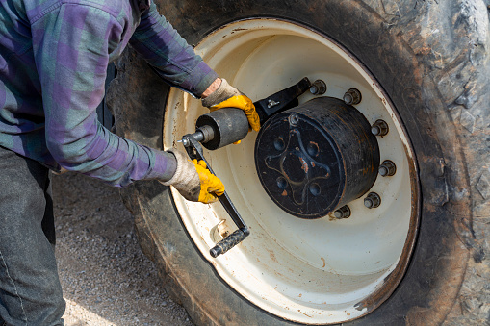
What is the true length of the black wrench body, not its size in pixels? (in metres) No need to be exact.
0.3 m.

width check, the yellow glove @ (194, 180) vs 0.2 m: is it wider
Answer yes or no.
No.

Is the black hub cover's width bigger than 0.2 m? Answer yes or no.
Yes.

